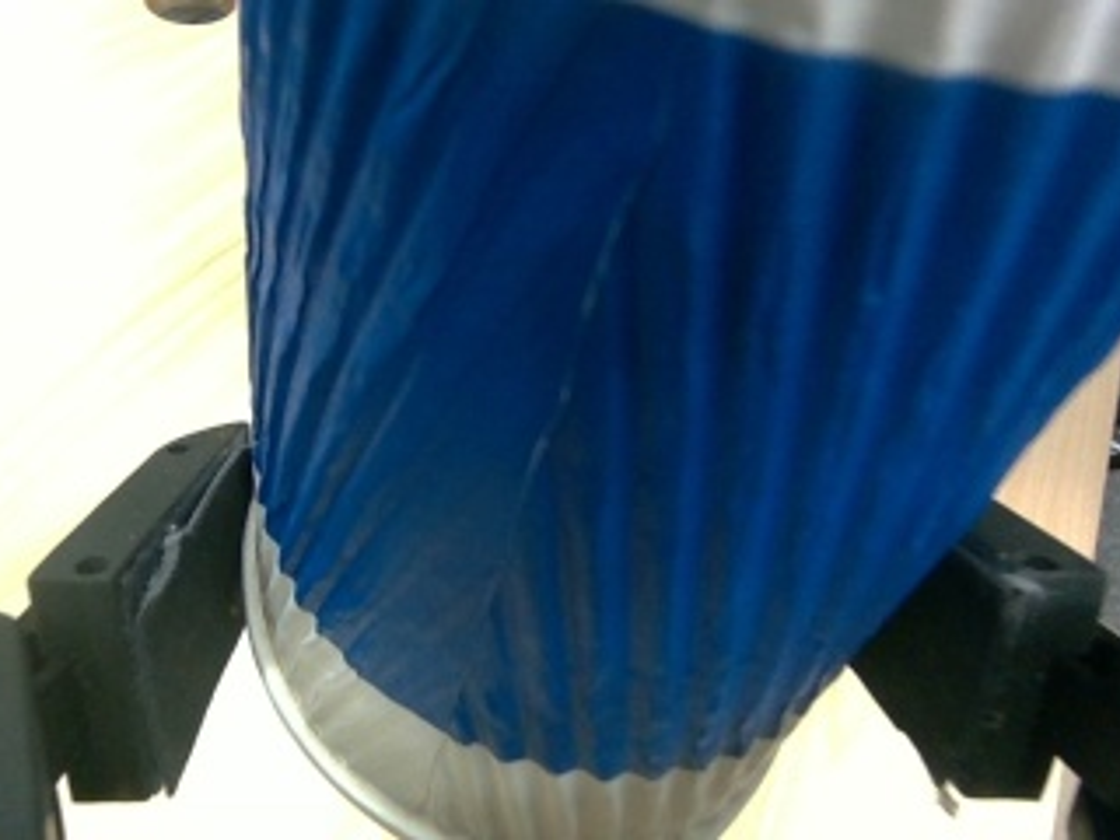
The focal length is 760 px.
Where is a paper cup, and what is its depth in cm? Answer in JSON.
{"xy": [705, 260], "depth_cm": 4.3}
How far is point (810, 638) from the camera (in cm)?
6.4
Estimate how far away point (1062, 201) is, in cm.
4.1
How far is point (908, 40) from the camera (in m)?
0.04
